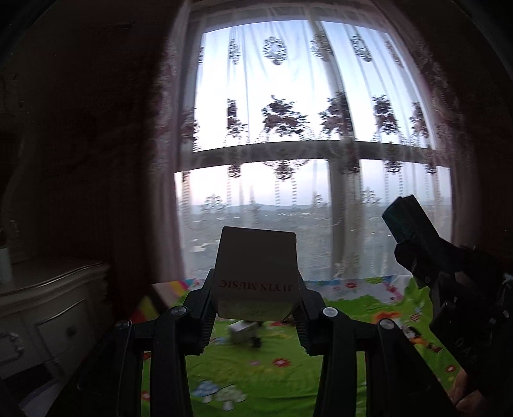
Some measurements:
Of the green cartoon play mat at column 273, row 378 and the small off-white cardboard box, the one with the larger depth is the green cartoon play mat.
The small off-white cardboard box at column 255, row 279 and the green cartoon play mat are 36.7cm apart.
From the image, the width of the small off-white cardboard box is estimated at 4.1cm.
